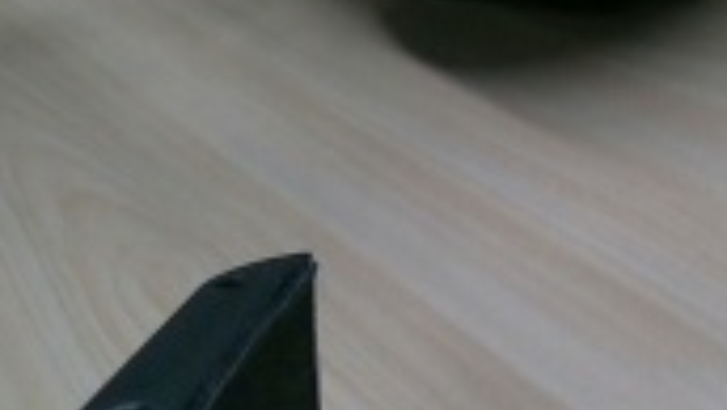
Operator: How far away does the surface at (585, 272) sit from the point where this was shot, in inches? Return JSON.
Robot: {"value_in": 7.3}
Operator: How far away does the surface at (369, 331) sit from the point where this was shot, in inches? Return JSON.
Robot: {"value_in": 7.8}
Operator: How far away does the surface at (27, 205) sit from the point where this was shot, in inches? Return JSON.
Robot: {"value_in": 11.2}
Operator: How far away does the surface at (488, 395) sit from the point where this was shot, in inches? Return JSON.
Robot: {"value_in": 6.9}
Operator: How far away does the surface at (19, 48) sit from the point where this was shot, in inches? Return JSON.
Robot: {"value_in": 14.3}
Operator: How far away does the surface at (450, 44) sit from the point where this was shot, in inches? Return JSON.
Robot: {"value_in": 10.3}
